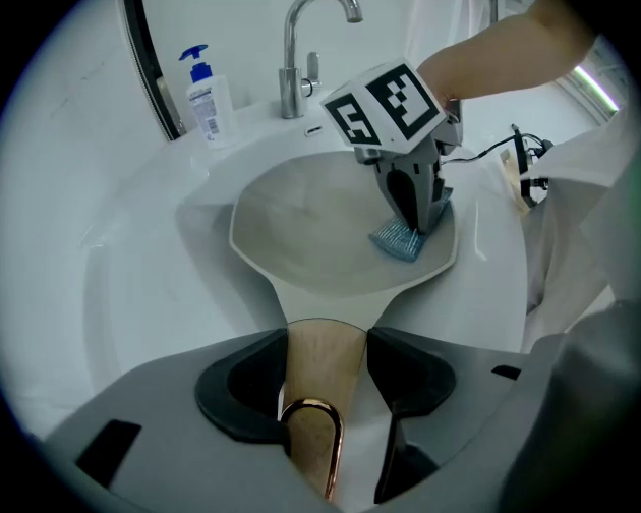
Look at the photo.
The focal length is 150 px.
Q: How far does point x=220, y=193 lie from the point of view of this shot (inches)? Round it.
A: about 8 inches
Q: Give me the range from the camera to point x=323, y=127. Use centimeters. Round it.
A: about 28 centimeters
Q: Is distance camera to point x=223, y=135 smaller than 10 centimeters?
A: no
